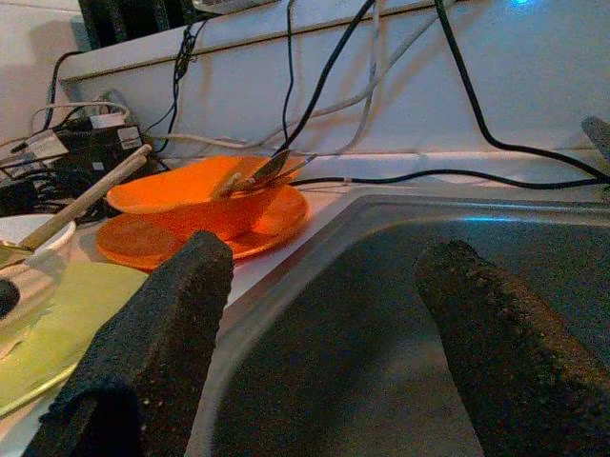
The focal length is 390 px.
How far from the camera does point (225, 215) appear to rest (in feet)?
1.12

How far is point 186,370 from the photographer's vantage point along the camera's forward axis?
0.07 metres

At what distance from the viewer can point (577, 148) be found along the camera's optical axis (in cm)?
38.6

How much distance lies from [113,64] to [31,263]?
56.4 centimetres

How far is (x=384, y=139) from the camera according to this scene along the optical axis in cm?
48.4

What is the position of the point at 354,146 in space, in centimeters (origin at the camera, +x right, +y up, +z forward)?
(6.6, 10.5, 50.6)

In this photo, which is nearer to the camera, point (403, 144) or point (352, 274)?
point (352, 274)

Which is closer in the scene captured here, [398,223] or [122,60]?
[398,223]

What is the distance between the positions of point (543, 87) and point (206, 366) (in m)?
0.43

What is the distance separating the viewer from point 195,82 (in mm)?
590

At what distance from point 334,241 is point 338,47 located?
0.20 meters

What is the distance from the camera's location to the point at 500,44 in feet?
1.24

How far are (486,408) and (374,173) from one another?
439 mm

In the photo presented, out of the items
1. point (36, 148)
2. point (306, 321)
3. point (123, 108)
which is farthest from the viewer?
point (123, 108)

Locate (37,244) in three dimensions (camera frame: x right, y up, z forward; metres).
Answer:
(-0.136, -0.010, 0.195)

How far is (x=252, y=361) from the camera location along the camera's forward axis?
0.771 ft

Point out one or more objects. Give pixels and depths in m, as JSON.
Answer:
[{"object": "orange plate", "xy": [143, 244], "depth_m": 0.392}]

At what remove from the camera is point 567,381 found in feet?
0.19
